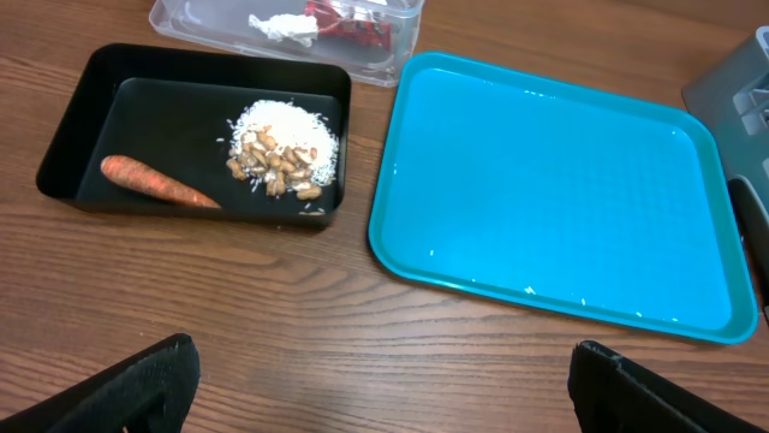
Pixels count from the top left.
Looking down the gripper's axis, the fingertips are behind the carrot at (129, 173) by 25.8 cm.
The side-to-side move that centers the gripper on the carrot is 23.0 cm to the left.
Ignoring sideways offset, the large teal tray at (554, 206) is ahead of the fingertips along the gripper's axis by 33.3 cm.
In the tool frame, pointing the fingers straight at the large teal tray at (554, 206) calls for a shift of 19.2 cm to the right and 11.1 cm down.
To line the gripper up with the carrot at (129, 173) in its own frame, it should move 23.0 cm to the left and 4.6 cm down.
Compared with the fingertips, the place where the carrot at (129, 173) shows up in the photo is higher.
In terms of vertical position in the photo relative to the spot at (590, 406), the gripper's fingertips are further up.
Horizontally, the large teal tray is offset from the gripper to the right.
